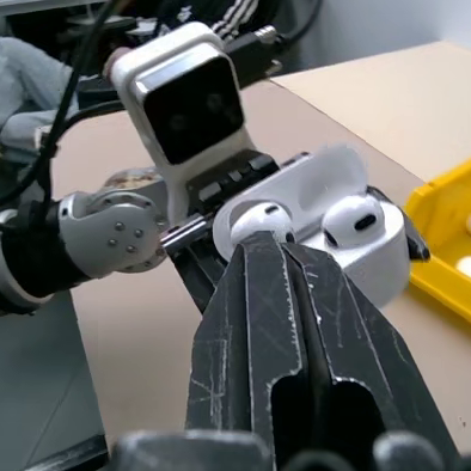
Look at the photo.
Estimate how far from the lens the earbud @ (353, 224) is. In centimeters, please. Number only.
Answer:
14
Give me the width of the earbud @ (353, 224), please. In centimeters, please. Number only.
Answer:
2
